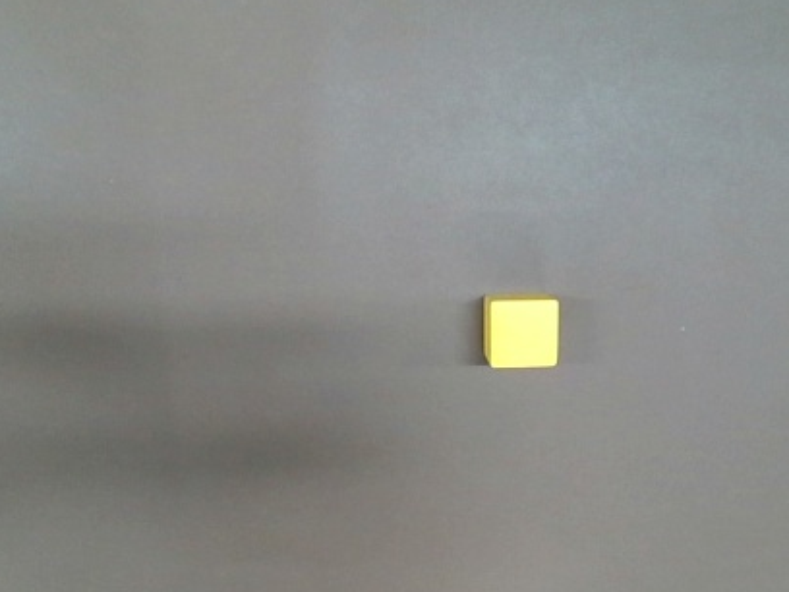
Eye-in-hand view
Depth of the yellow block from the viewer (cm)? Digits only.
54.4
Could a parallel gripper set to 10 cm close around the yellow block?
Yes
